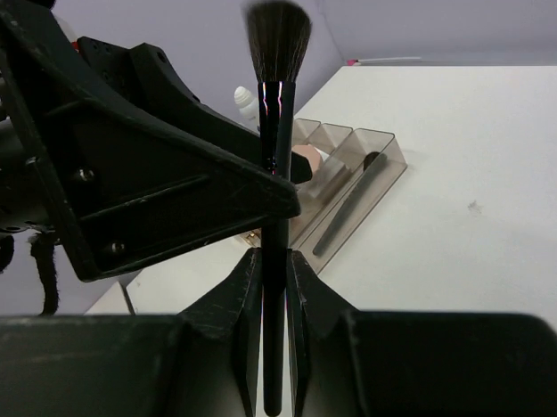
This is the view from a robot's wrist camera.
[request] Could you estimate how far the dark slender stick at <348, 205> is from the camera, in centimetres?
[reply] Roughly 48 cm.
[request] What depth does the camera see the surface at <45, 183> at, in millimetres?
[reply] Roughly 120 mm.
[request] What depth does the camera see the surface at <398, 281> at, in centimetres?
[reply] Roughly 40 cm.
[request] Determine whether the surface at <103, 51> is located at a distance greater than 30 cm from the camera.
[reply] No.
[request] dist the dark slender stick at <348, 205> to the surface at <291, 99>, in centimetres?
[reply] Roughly 35 cm.
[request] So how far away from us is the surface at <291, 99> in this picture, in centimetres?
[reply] Roughly 14 cm.
